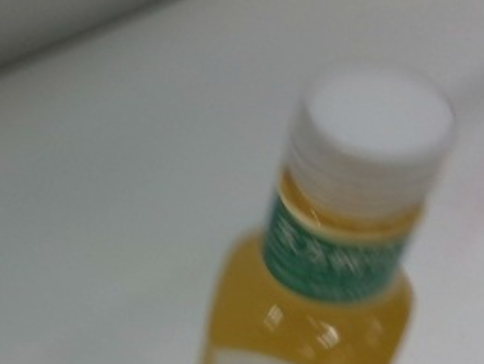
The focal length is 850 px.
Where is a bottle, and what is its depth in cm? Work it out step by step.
Pixel: (313, 293)
Opposite edges: (225, 271), (404, 331)
Apparent size = sqrt((404 - 225)^2 + (331 - 271)^2) = 189 px
Physical size: about 5.0 cm
Depth = focal length * physical size / apparent size = 850 * 5.0 / 189 = 22.5 cm
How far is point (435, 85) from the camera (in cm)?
46.1
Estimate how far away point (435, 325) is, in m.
0.384
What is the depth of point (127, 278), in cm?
40.4
